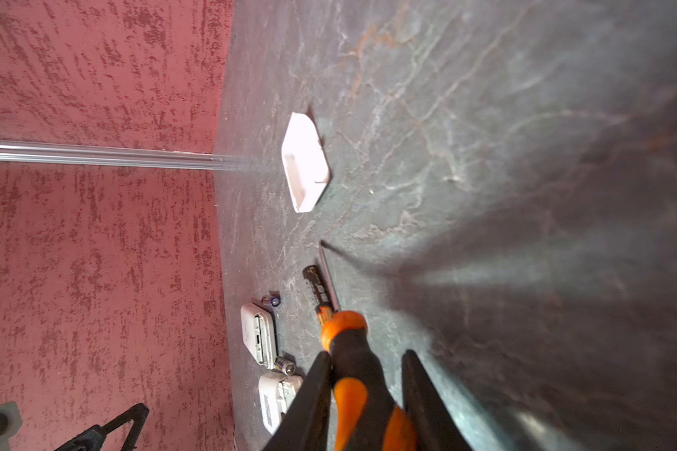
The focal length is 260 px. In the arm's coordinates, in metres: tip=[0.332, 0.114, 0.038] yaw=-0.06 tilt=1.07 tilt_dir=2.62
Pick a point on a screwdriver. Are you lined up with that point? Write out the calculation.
Screwdriver: at (343, 325)
Spot straight below the gripper: (411, 345)
Error right in the image ≈ -0.011 m
Error up in the image ≈ 0.010 m
Image right, in the arm's axes = (cos(yaw), sin(yaw)) = (cos(-0.06), sin(-0.06)) = (0.998, -0.060)
Image up, in the arm's axes = (-sin(yaw), cos(yaw)) = (0.060, 0.998)
Move = error right × image right + error up × image up = -0.011 × (0.998, -0.060) + 0.010 × (0.060, 0.998) = (-0.010, 0.011) m
New position = tip + move = (0.332, 0.114) + (-0.010, 0.011) = (0.322, 0.125) m
Length of the move = √((-0.010)² + 0.011²) = 0.015 m
Lined up (within 0.02 m)? 0.015 < 0.02, so yes
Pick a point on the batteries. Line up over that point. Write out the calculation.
Batteries: at (318, 286)
Spot straight below the gripper: (411, 345)
Error right in the image ≈ -0.080 m
Error up in the image ≈ 0.003 m
Image right, in the arm's axes = (cos(yaw), sin(yaw)) = (cos(-0.06), sin(-0.06)) = (0.998, -0.060)
Image up, in the arm's axes = (-sin(yaw), cos(yaw)) = (0.060, 0.998)
Move = error right × image right + error up × image up = -0.080 × (0.998, -0.060) + 0.003 × (0.060, 0.998) = (-0.080, 0.008) m
New position = tip + move = (0.332, 0.114) + (-0.080, 0.008) = (0.252, 0.122) m
Length of the move = √((-0.080)² + 0.008²) = 0.080 m
Lined up to begin with (within 0.02 m)? 0.080 ≥ 0.02, so no
